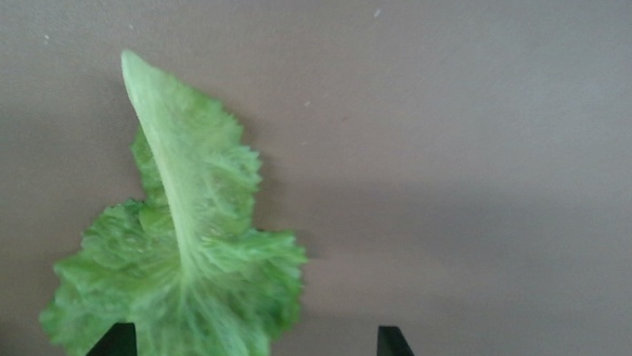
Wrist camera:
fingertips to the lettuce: left: 0.037 meters, up: 0.022 meters, forward: 0.024 meters
